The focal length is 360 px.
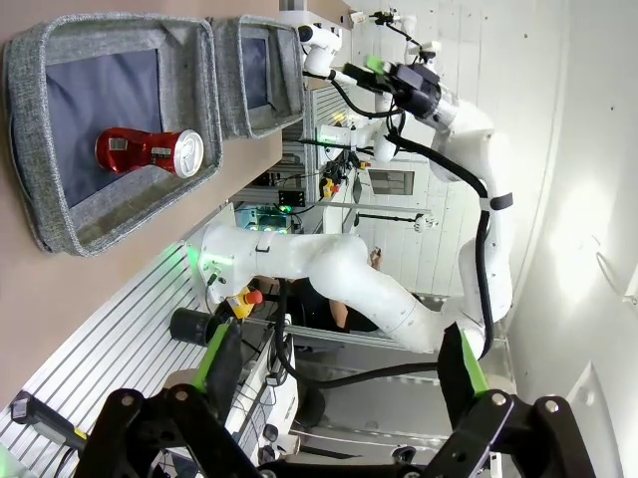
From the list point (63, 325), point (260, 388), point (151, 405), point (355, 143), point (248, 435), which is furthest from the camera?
point (355, 143)

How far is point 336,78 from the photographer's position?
1.346 metres

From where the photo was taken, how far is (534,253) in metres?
3.230

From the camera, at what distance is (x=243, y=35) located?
62.3 centimetres

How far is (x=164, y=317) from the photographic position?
742 mm

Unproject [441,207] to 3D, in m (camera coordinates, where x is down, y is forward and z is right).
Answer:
(-0.357, 3.472, 1.161)

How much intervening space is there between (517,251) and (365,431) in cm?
233.8

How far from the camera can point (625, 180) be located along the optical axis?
175.7 centimetres

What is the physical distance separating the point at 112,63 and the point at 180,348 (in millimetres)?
669

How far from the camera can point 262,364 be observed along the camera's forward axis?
107.7 cm

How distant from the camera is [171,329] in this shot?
0.768 meters

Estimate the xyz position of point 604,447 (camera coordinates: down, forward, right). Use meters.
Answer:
(1.268, 1.474, 1.737)

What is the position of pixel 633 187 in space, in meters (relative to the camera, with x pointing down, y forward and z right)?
(-0.353, 1.663, 1.953)

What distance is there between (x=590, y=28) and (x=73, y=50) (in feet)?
11.106

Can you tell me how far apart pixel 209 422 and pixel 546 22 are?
3.730 metres

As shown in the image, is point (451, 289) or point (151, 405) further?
point (451, 289)

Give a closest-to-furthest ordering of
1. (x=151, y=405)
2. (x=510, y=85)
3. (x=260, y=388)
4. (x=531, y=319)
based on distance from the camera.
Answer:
(x=151, y=405)
(x=260, y=388)
(x=510, y=85)
(x=531, y=319)

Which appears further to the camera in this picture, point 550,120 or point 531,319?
point 531,319

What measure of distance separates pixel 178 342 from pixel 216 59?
2.072ft

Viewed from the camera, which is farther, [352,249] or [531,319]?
[531,319]

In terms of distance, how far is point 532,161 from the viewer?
3002mm

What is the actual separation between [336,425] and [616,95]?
3.449m

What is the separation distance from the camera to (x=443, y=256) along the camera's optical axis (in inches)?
145.81
